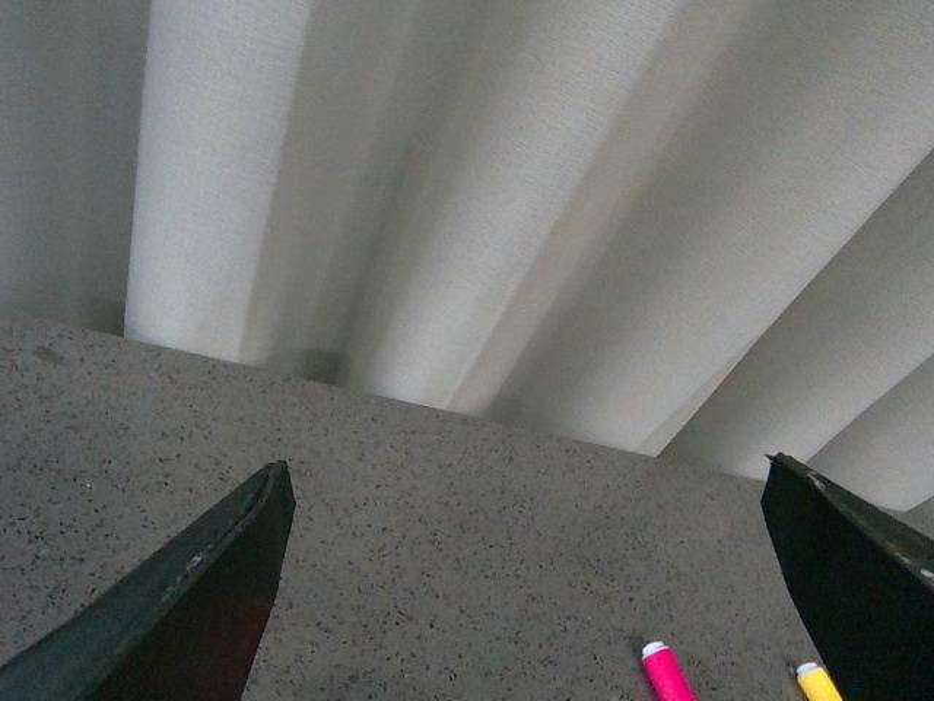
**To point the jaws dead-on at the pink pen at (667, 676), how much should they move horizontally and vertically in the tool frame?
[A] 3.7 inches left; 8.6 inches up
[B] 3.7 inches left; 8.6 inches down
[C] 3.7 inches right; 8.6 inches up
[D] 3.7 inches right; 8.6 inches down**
D

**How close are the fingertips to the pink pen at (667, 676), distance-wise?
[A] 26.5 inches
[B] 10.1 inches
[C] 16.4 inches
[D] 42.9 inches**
B

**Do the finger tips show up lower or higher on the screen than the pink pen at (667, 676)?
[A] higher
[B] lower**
A

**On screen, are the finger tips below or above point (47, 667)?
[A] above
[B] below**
A

